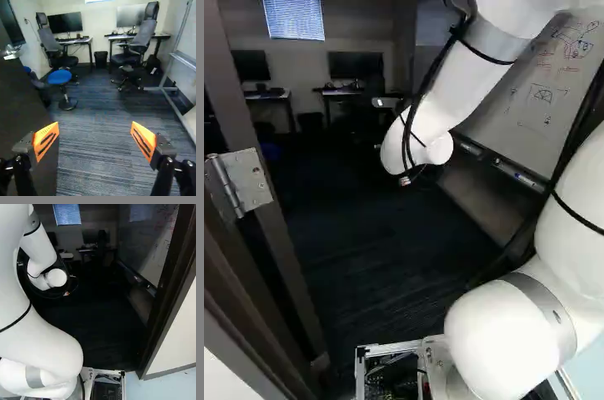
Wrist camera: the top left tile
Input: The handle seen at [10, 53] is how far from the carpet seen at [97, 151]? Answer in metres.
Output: Roughly 1.088 metres.
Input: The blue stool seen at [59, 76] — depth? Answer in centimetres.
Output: Roughly 130.1 centimetres.
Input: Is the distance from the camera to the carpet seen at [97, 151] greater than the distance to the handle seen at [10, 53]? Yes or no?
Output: Yes.
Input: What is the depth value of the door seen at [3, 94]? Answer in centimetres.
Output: Roughly 48.5 centimetres.
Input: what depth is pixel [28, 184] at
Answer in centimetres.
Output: Roughly 7.4 centimetres.
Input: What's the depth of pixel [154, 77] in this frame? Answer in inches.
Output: Roughly 89.8 inches.
